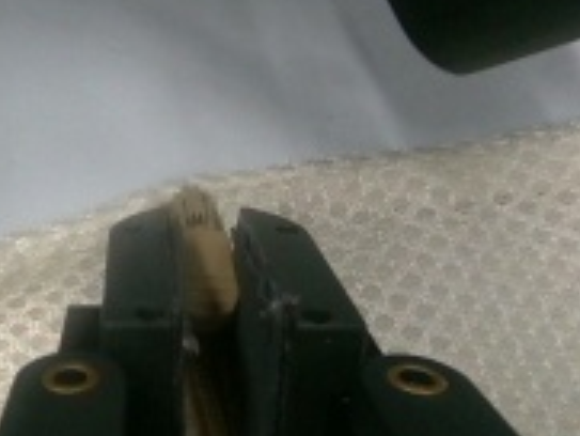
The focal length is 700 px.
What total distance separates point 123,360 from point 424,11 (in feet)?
0.170

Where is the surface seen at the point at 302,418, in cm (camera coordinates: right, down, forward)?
(0.1, 2.1, 7.3)

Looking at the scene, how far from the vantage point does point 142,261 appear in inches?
3.38

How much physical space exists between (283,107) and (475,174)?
0.120ft

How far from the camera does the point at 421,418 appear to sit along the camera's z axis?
0.213 ft

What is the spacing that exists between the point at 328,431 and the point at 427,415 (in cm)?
1.2

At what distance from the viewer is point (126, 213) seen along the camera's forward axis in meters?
0.109

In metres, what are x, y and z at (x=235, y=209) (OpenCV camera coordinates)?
(-0.009, -0.001, 0.112)

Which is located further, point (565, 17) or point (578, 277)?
point (578, 277)

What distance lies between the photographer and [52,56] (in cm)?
14.1

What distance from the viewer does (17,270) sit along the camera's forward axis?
4.30 inches

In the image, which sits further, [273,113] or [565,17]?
[273,113]

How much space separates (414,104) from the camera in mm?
140

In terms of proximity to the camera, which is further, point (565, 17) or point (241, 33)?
point (241, 33)

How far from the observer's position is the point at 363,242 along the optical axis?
12.3 cm

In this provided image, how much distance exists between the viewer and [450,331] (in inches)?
4.61

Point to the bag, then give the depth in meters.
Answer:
(578, 226), 0.127 meters

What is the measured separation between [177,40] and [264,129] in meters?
0.029
